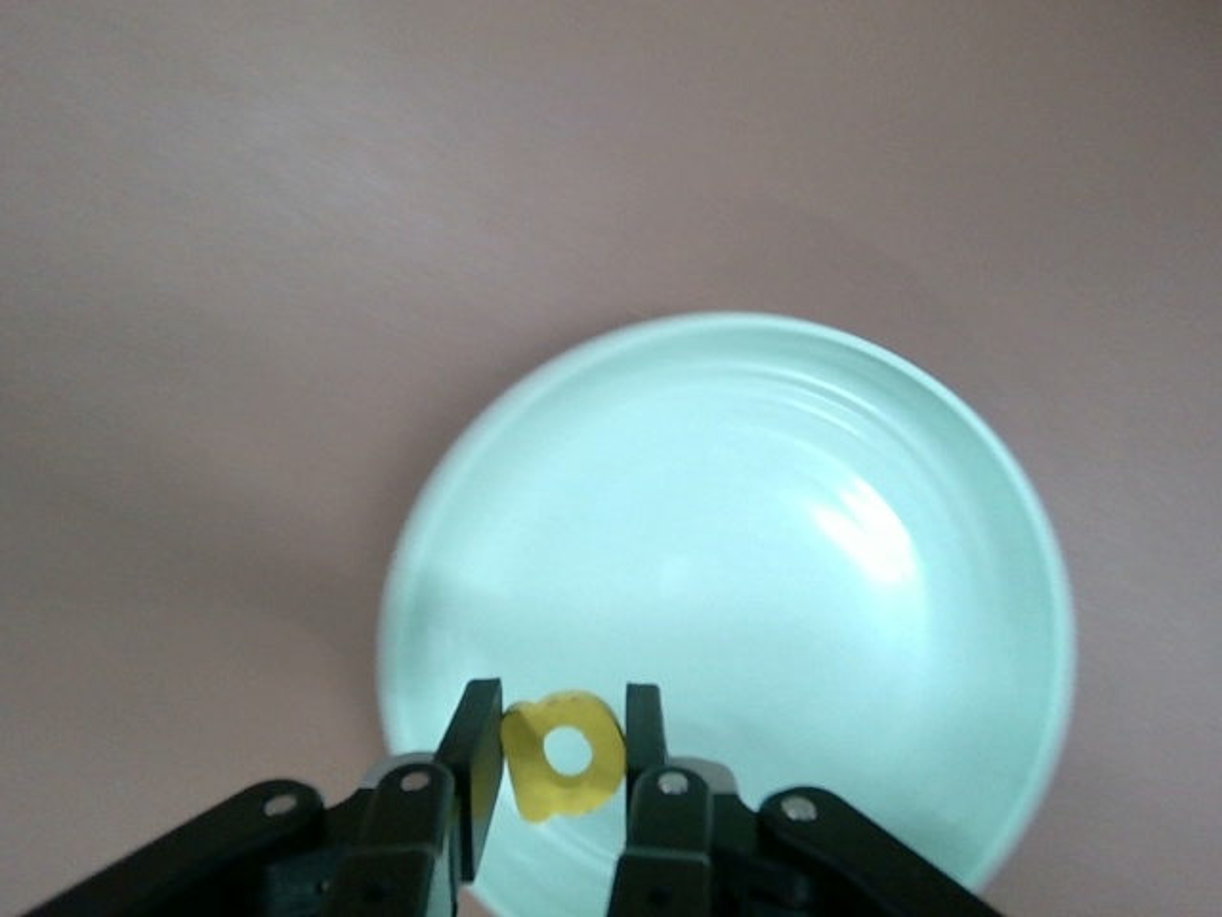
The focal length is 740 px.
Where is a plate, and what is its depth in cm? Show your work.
Location: (745, 514)
Edge pixels: (422, 493), (1072, 648)
Apparent size = √((1072 − 422)² + (648 − 493)²) = 668 px
Real size ≈ 20.3 cm
Depth = focal length × real size ÷ apparent size = 740 × 20.3 ÷ 668 = 22.5 cm
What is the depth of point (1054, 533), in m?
0.24
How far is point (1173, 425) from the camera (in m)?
0.24
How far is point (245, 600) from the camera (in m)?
0.23
